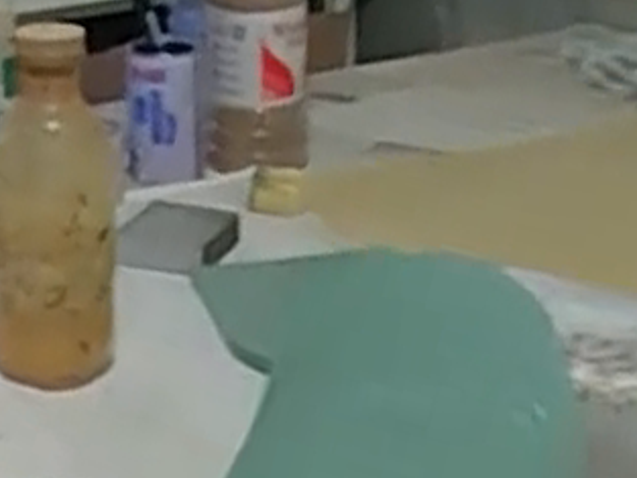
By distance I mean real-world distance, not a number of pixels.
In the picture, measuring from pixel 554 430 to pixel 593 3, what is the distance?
121.2 cm

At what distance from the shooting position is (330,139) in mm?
1394

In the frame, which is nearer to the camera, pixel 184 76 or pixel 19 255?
pixel 19 255

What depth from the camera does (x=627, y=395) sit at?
71.2 cm

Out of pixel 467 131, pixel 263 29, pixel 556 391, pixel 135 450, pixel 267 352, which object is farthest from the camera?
pixel 467 131

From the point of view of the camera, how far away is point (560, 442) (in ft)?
2.04

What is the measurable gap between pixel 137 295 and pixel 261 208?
17.0cm

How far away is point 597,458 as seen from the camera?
2.333ft

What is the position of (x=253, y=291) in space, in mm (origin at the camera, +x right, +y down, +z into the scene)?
(-44, 35, 1001)

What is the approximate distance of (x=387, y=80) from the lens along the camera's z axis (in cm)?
166.3

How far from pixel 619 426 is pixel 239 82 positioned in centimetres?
66.2

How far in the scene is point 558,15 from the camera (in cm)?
186.6

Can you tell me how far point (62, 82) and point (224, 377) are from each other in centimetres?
22.0

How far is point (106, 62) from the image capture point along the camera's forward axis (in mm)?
1595

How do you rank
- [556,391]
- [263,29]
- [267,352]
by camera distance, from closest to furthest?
[556,391]
[267,352]
[263,29]

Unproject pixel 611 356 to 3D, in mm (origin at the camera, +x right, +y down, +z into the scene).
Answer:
(139, 56, 724)

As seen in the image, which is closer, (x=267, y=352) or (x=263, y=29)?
(x=267, y=352)

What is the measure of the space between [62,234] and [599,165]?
0.62 m

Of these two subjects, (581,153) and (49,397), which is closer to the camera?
(49,397)

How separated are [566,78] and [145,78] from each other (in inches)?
21.53

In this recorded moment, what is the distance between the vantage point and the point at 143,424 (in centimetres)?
88.3

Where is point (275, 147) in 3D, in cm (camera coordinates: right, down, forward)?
(-3.7, -7.9, 128.9)

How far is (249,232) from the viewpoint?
113.9 centimetres
